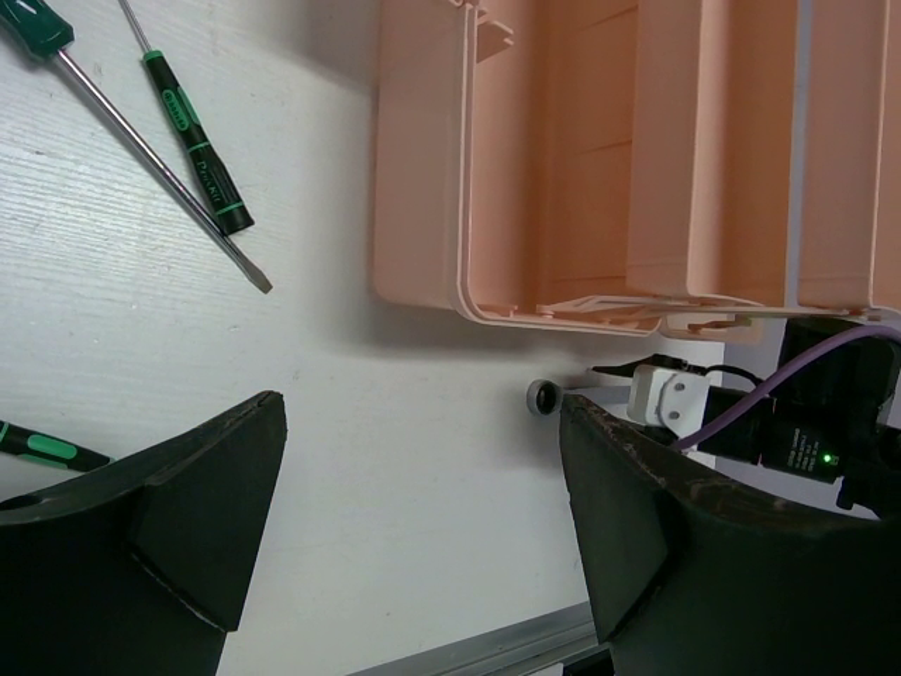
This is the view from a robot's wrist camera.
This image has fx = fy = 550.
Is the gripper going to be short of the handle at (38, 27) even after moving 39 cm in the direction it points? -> No
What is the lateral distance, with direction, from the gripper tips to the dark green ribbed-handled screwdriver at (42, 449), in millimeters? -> Left: 178 mm
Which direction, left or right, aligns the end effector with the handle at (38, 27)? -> Left
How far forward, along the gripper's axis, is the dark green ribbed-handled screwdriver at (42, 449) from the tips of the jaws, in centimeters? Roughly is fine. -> 4 cm
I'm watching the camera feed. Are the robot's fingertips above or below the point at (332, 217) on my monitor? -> Below
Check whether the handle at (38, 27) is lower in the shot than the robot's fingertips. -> No
